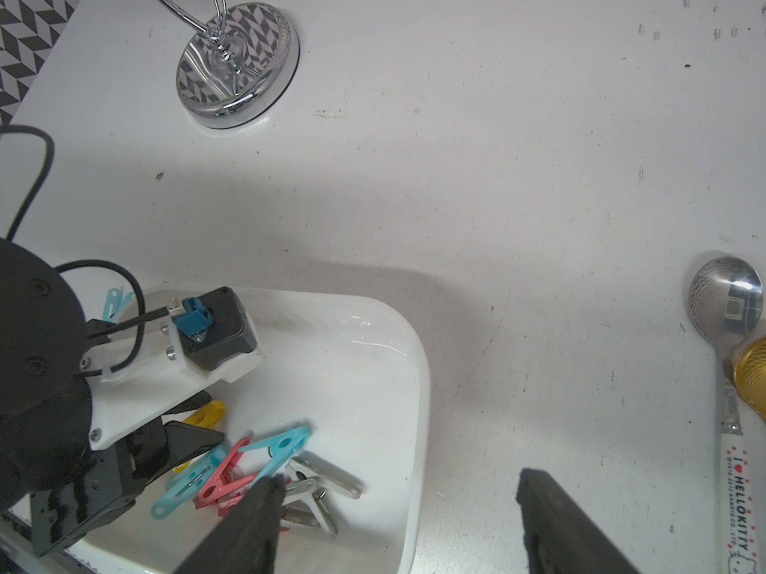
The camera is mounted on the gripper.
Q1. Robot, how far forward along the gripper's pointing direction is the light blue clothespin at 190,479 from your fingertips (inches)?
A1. 4.4

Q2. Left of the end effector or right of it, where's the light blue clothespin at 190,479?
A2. left

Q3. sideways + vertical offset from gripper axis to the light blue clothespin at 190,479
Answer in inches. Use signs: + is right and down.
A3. [-5.5, 6.2]

